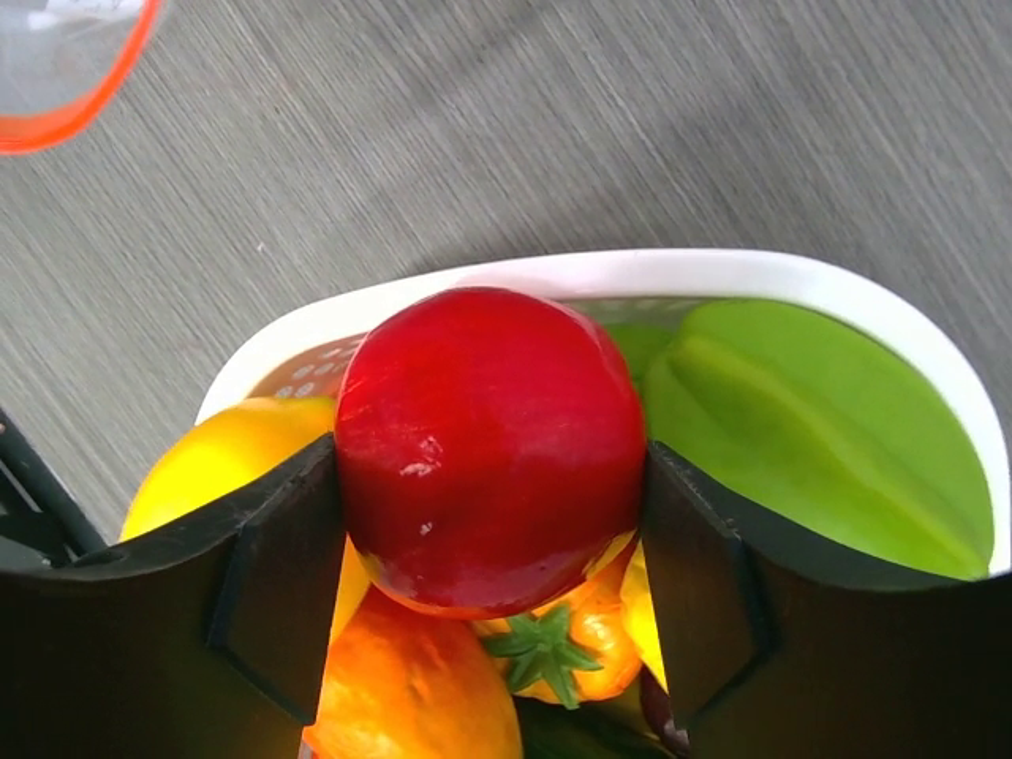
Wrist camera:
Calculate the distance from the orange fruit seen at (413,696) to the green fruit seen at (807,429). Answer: approx 13.3 cm
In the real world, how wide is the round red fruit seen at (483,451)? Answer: It measures about 6.4 cm.
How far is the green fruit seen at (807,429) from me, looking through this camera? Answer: Roughly 13.8 cm from the viewpoint.
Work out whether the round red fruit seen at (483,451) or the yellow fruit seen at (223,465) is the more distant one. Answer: That would be the yellow fruit.
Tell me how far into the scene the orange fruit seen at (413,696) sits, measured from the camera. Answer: Approximately 18.2 cm.
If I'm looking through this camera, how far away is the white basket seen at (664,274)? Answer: About 15.8 cm.
